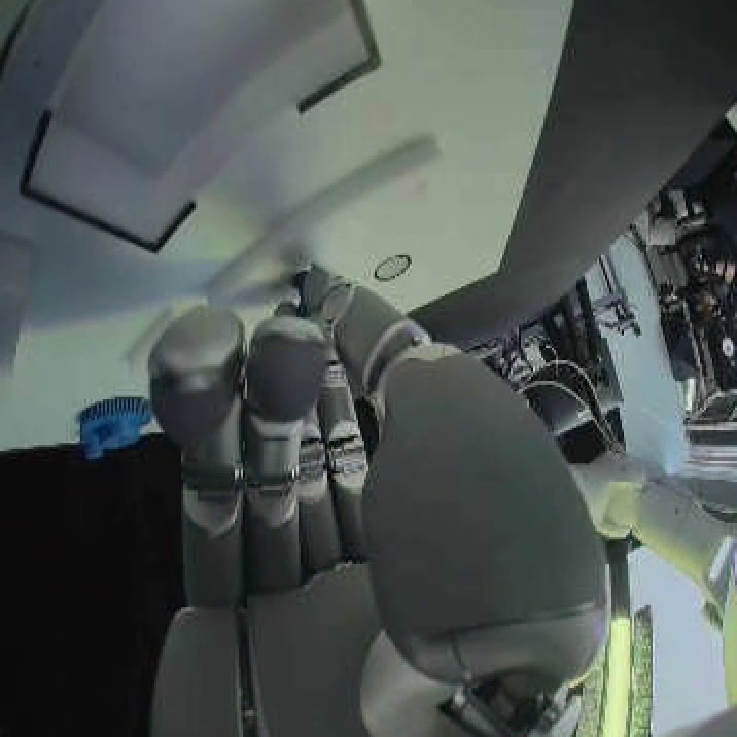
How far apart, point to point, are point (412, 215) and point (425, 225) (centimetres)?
approx 1.4 centimetres

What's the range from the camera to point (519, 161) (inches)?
4.3 inches.

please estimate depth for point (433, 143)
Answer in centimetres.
It's about 8.9 centimetres away.

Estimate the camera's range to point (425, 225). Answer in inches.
About 5.3 inches from the camera.

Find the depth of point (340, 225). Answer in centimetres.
I'd estimate 11.1 centimetres.

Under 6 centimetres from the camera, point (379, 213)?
no

